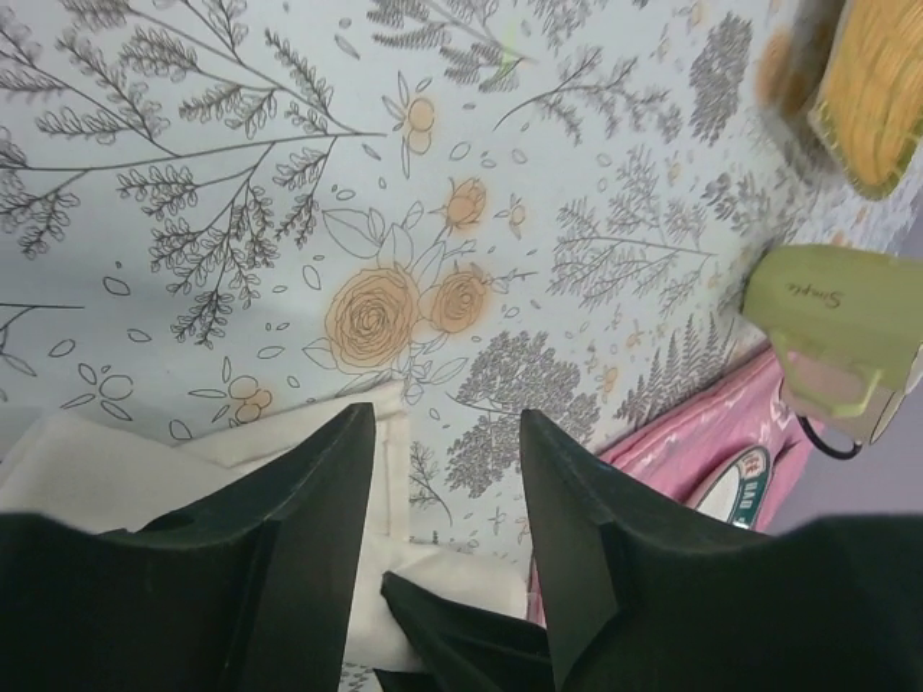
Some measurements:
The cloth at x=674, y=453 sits thirty centimetres from the gripper's fingertips.
